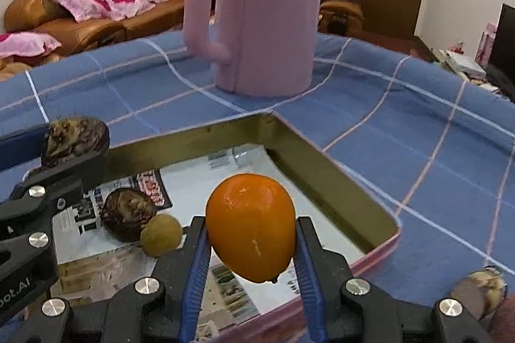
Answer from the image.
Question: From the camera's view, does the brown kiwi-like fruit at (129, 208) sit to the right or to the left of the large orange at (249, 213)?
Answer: Left

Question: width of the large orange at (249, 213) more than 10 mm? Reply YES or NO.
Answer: YES

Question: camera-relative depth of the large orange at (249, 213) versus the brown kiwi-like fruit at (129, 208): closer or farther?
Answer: Closer

